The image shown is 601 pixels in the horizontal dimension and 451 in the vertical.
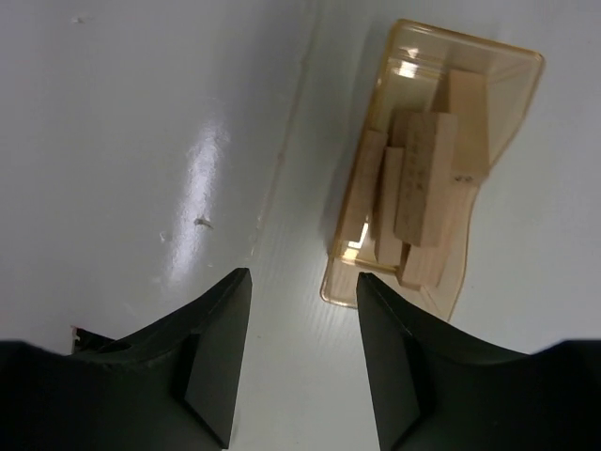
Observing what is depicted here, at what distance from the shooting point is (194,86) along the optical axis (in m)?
0.25

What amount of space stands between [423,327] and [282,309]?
20.8 centimetres

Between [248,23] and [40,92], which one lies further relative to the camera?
[40,92]

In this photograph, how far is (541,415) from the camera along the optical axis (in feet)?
0.13

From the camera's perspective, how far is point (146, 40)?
0.800ft

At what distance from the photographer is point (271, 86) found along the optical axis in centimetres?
24.6

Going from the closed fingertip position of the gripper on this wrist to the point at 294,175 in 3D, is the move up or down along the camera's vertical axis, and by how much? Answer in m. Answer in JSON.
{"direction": "up", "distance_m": 0.060}

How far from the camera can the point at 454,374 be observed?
0.179ft

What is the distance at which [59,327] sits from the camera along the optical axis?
0.30m

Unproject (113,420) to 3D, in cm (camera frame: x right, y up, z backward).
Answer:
(-2.7, -2.7, -5.1)

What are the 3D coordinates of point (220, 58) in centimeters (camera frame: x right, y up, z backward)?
(-5.8, 11.4, -24.4)

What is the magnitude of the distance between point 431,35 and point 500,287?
183 millimetres

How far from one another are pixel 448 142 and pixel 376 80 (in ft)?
0.24

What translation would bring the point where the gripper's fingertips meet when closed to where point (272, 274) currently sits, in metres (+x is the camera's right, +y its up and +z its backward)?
(-0.023, -0.012, -0.132)

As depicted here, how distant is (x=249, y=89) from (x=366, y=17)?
0.09 meters

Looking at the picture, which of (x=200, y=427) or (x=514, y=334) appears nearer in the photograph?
(x=200, y=427)

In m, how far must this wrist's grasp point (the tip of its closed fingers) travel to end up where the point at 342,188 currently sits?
0.12

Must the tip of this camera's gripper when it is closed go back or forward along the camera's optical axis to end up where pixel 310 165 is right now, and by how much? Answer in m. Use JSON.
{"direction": "forward", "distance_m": 0.109}

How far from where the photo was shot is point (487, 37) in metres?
0.23

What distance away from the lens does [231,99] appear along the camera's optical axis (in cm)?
24.9

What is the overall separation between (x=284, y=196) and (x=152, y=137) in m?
0.10

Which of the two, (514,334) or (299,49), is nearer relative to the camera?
(299,49)

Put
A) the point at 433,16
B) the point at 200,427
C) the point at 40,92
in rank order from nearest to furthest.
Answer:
the point at 200,427, the point at 433,16, the point at 40,92

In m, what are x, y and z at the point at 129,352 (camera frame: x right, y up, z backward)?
(-0.035, -0.024, -0.071)

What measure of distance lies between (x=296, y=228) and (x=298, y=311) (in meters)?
0.07

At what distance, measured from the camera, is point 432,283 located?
0.24 meters

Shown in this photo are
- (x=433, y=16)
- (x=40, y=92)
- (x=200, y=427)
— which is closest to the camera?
(x=200, y=427)
